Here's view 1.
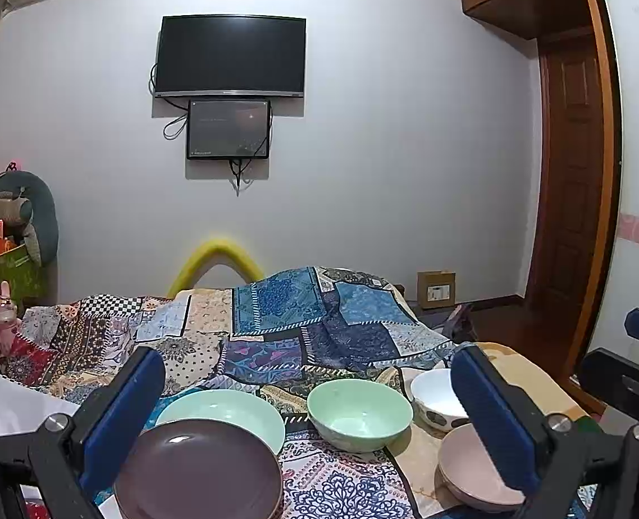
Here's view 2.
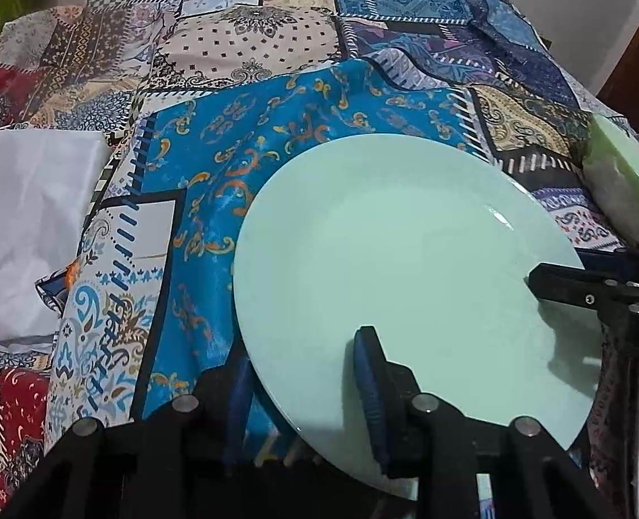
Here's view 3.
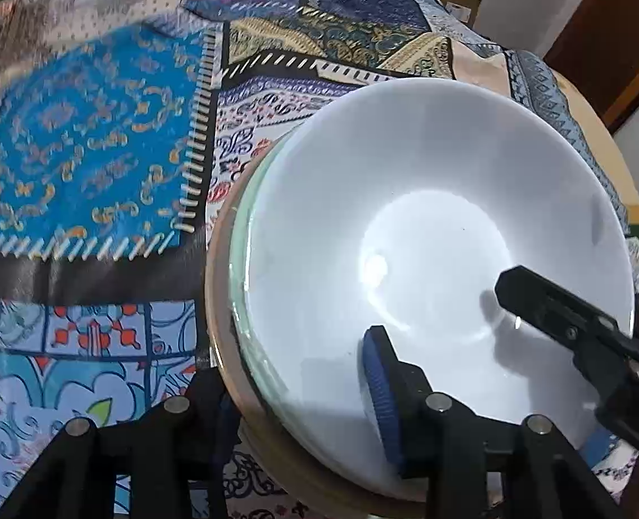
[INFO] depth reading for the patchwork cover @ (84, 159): 8 inches
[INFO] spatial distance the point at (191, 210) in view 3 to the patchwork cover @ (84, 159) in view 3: 4 inches
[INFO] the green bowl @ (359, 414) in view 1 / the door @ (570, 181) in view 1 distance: 86 inches
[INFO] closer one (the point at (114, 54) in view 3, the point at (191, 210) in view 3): the point at (191, 210) in view 3
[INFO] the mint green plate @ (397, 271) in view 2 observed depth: 6 inches
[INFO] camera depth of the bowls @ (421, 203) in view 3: 6 inches
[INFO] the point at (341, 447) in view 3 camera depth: 3 inches
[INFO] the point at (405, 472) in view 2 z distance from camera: 3 inches
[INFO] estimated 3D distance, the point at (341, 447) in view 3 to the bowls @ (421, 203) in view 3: 4 inches
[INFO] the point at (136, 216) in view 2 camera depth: 7 inches
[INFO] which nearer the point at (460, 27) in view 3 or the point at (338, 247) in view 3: the point at (338, 247) in view 3
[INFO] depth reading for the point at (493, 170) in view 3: 5 inches
